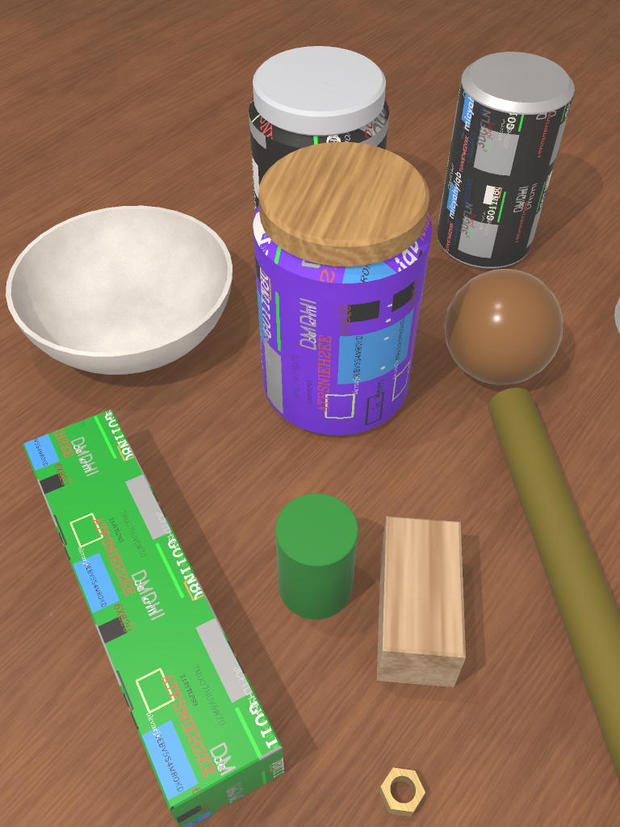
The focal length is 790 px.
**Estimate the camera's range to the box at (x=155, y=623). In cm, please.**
34.2 cm.

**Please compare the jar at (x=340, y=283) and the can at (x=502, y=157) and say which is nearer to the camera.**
The jar.

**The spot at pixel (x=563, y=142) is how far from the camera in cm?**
63.9 cm.

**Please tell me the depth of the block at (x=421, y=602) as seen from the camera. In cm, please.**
34.9 cm.

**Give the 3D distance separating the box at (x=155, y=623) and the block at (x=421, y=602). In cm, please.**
11.6 cm.

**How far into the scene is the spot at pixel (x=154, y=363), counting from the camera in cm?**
44.6 cm.

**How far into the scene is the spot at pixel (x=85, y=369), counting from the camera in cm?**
44.7 cm.

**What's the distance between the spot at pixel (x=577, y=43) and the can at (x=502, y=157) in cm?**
35.8 cm.

